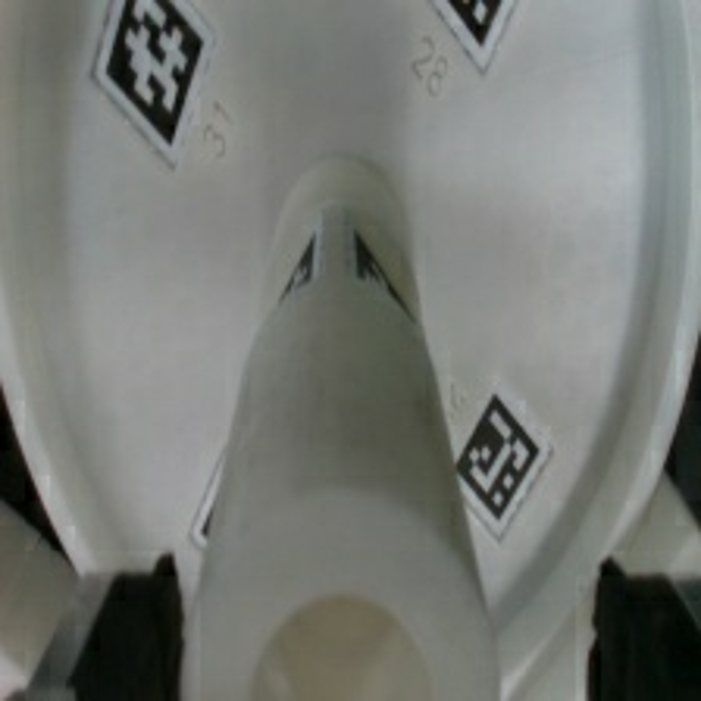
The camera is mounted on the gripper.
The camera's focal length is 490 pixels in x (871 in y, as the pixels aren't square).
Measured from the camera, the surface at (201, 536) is 17 centimeters away.
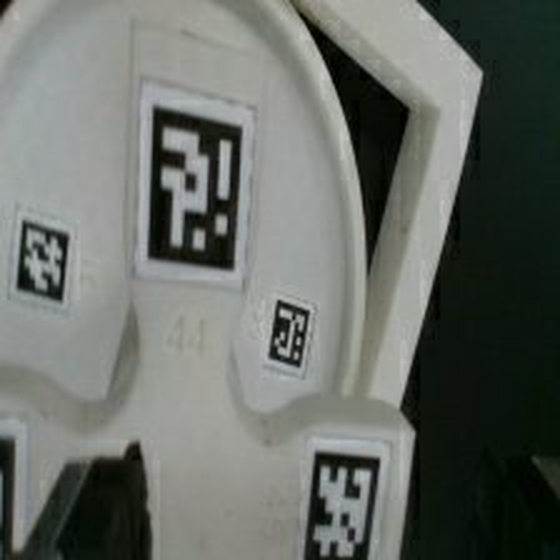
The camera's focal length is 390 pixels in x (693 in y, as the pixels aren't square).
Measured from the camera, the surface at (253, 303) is 22 centimeters away.
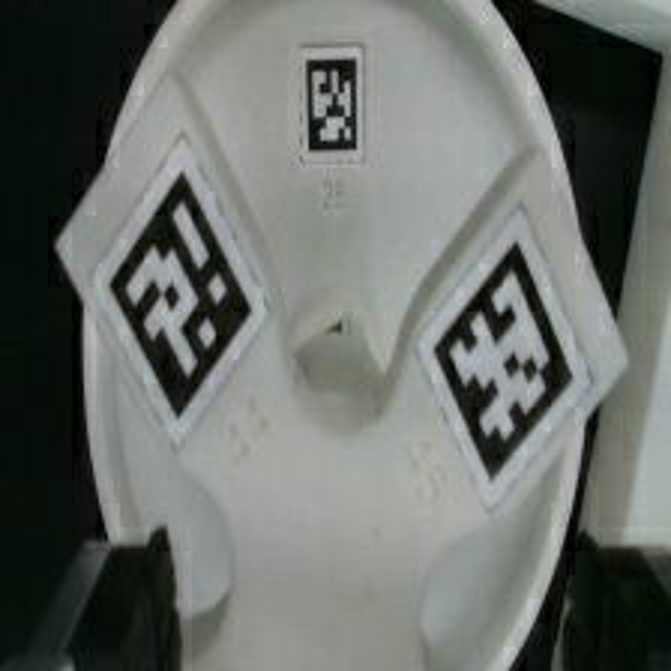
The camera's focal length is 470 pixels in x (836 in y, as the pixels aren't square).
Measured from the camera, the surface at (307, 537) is 9 centimeters away.
